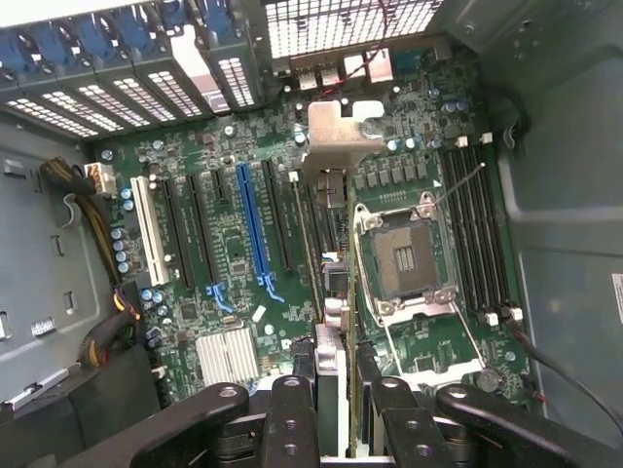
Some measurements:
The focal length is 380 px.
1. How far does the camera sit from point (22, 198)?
9 inches
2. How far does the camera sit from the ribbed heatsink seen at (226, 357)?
12 inches
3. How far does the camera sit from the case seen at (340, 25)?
10 inches
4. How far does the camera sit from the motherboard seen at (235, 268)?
12 inches
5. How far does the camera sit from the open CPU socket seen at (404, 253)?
12 inches
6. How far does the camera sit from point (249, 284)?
12 inches
